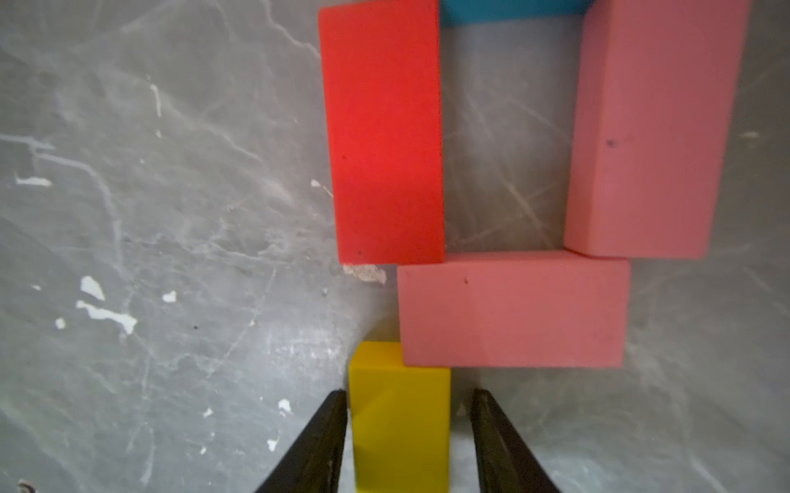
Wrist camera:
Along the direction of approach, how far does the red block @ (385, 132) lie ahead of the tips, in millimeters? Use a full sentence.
The along-axis distance from the fingertips to the red block @ (385, 132) works out to 13 mm.
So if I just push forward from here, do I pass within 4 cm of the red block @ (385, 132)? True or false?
false
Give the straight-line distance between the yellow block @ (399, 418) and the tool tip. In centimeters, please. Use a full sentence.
The gap from the gripper tips to the yellow block @ (399, 418) is around 1.1 cm.
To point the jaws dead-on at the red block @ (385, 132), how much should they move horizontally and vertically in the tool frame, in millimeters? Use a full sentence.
In the gripper's own frame, pointing the fingers straight at the red block @ (385, 132) calls for a shift of 5 mm to the left and 81 mm up.
